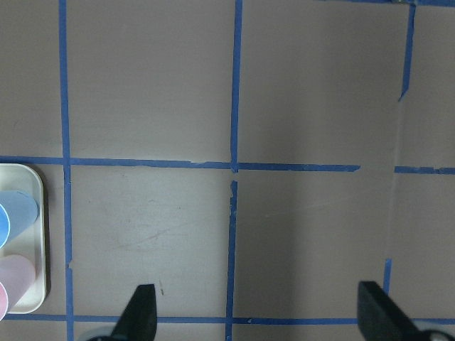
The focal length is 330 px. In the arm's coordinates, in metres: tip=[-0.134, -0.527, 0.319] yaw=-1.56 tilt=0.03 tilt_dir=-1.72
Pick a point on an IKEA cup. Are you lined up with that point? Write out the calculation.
IKEA cup: pixel (18, 205)
Where the gripper would land: (232, 186)
Offset right in the picture ~ -0.275 m
Offset up in the picture ~ -0.012 m
Picture right, in the arm's axes = (cos(yaw), sin(yaw)) = (cos(-1.56), sin(-1.56)) = (0.011, -1.000)
Picture up, in the arm's axes = (-sin(yaw), cos(yaw)) = (1.000, 0.011)
Move = offset right * picture right + offset up * picture up = -0.275 * (0.011, -1.000) + (-0.012) * (1.000, 0.011) = (-0.015, 0.275) m
New position = tip + move = (-0.134, -0.527) + (-0.015, 0.275) = (-0.149, -0.252) m
Length of the move = sqrt((-0.015)**2 + 0.275**2) = 0.275 m
Lined up (within 0.02 m)? 0.275 >= 0.02, so no
